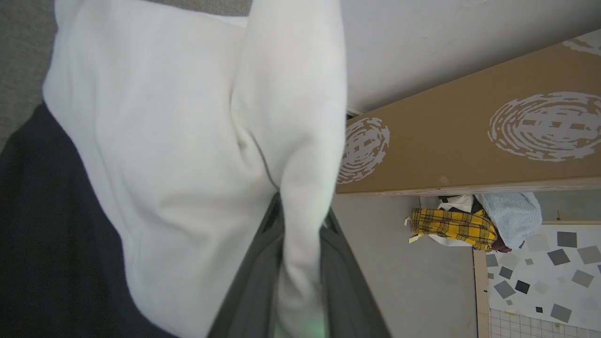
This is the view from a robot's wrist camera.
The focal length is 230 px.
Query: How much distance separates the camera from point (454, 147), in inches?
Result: around 19.9 in
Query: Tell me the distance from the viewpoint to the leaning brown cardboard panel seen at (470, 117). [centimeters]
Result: around 48.9 cm
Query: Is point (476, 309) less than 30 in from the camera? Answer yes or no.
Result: no
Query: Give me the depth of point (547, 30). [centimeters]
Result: around 43.3 cm
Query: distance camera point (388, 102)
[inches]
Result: around 29.4 in
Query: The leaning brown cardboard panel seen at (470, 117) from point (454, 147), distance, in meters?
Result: around 0.071 m
